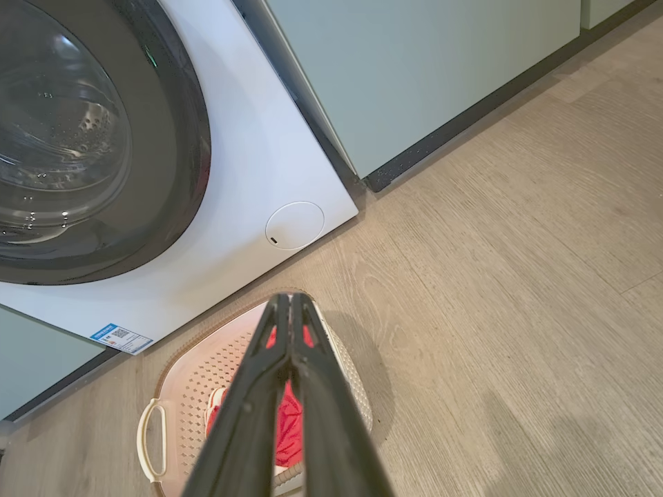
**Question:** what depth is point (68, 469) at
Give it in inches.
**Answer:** 26.4

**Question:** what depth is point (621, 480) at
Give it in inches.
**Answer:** 13.7

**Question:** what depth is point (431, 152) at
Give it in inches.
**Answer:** 25.9

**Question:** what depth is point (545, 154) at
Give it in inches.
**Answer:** 23.3

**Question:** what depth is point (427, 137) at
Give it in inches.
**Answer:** 24.2

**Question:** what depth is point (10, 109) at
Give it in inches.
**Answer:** 14.2

